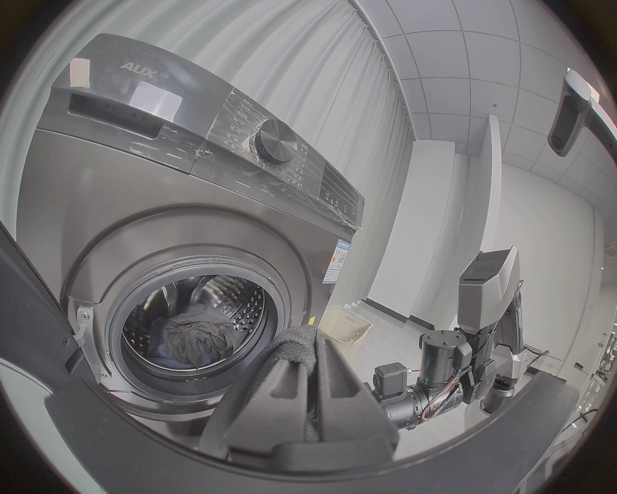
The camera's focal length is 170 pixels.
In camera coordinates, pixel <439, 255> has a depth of 204.0 cm.
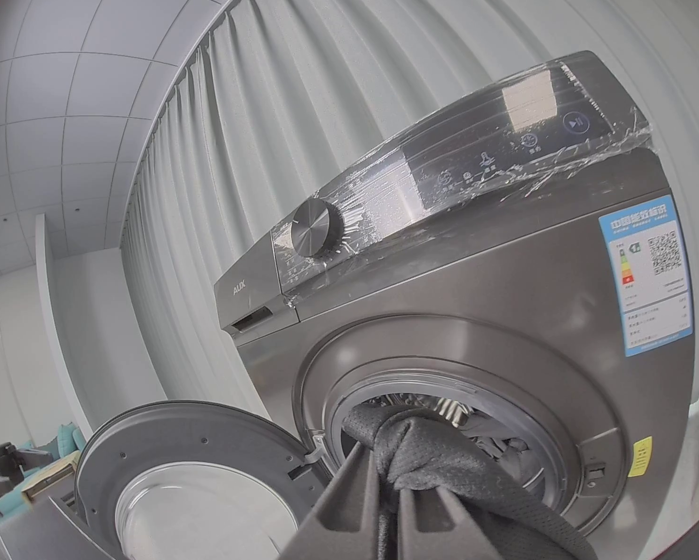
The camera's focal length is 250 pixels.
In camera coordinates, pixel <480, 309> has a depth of 17.9 cm.
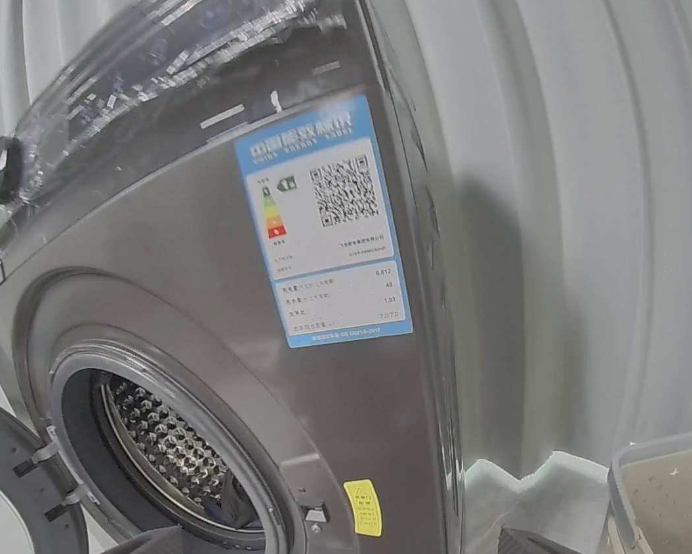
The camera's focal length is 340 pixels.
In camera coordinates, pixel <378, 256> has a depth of 15.9 cm.
